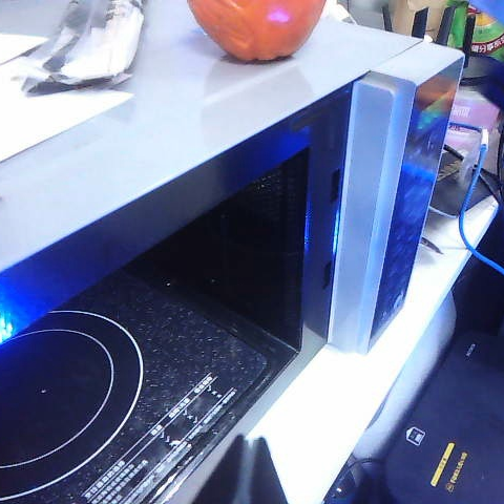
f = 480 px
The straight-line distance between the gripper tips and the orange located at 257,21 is 21.1 centimetres.
